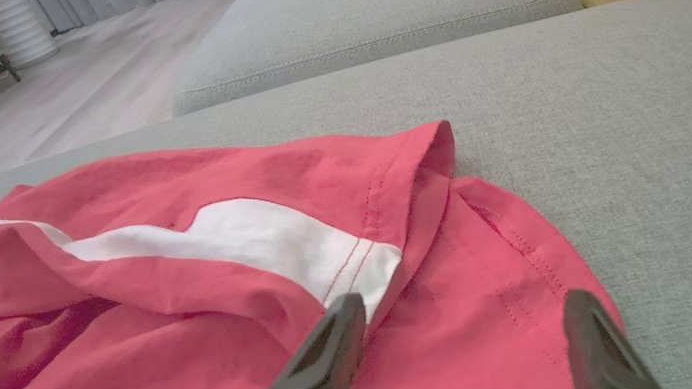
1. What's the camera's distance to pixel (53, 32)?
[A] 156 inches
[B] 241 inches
A
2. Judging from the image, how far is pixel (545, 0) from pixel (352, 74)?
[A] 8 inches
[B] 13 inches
B
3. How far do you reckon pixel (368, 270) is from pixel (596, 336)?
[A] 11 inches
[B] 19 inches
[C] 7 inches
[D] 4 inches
D
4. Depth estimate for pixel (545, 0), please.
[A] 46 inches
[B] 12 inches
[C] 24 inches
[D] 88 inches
C
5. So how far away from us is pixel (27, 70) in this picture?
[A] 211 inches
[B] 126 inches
B
